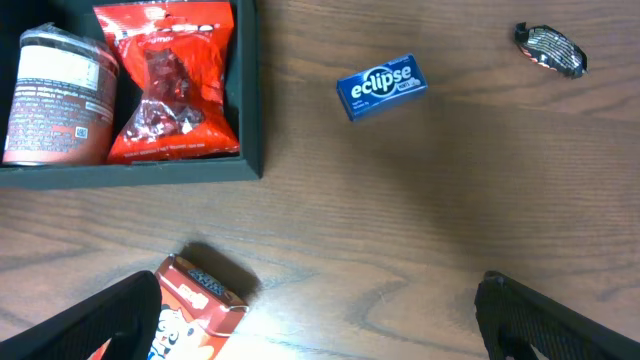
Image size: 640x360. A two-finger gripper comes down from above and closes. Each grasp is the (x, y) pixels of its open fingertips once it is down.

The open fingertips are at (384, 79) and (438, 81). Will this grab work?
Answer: No

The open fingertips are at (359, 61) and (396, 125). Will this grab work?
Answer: Yes

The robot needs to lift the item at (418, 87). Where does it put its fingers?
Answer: [[366, 67], [391, 118]]

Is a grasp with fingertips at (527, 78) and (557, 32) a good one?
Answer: Yes

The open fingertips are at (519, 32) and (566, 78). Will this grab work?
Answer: No

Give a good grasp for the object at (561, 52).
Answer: [[502, 34], [580, 80]]

